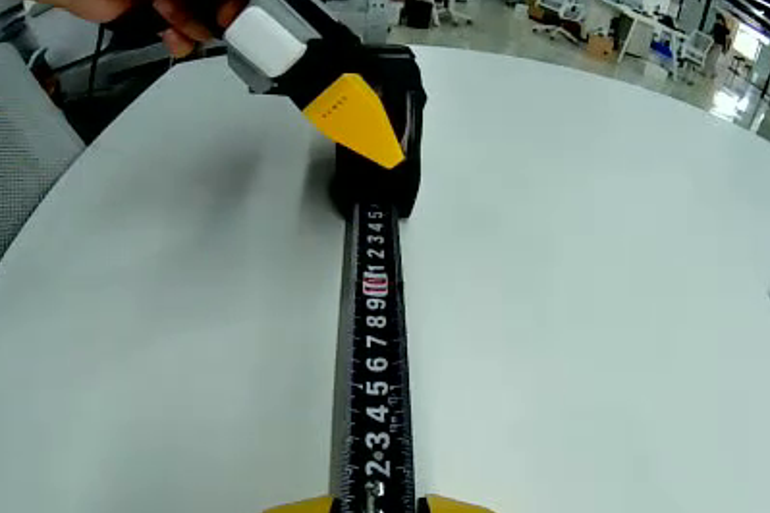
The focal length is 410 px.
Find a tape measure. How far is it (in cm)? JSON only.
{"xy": [375, 486], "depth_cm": 11.1}
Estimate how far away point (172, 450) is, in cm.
12.9
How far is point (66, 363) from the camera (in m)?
0.145
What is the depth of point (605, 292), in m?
0.189
